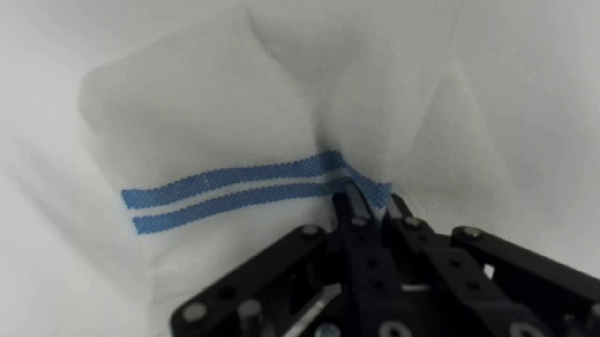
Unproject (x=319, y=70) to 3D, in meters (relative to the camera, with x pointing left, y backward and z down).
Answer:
(-0.009, -0.164, -0.048)

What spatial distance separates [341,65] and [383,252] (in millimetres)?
95

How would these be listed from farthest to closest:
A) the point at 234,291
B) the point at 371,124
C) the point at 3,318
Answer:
1. the point at 3,318
2. the point at 371,124
3. the point at 234,291

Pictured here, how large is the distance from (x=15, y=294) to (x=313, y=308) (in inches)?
7.50

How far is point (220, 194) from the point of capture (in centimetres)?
18.2

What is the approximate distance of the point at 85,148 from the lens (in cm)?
17.5

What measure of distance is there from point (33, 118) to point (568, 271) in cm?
23.0

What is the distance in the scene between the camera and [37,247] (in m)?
0.191

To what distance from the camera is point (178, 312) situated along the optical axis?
83 millimetres

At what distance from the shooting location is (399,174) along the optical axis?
175mm

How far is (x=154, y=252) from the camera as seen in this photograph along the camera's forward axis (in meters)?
0.186

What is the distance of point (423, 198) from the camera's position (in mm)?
179

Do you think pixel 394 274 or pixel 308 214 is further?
pixel 308 214

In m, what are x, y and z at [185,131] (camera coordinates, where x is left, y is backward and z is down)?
(0.058, -0.170, -0.019)

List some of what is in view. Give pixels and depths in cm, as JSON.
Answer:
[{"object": "towel", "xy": [201, 122], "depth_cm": 16.8}]

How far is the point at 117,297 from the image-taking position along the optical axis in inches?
7.98

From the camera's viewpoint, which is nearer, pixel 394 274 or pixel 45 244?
pixel 394 274

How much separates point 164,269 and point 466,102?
0.588 feet
